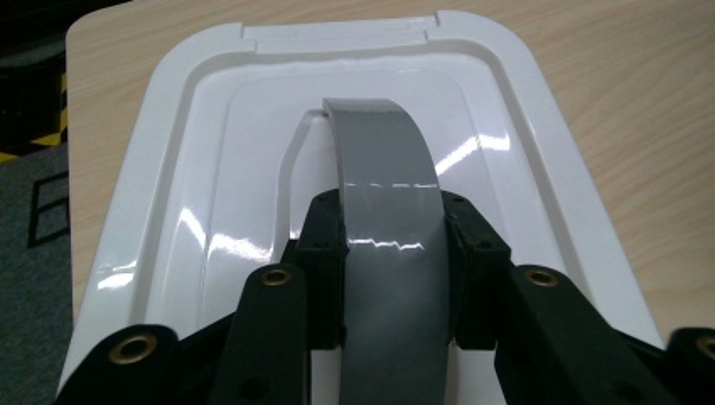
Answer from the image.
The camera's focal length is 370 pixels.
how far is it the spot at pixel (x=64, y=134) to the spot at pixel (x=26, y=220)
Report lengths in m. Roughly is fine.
Estimated: 0.28 meters.
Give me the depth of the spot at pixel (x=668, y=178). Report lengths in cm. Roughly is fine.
19 centimeters, roughly.
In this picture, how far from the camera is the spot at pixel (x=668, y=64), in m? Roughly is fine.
0.23 meters, roughly.
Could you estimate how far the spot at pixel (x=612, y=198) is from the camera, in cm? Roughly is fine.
Around 19 centimeters.
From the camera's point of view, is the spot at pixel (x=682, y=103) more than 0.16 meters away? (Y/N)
Y
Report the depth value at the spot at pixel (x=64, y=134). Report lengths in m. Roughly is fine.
Looks like 1.08 meters.
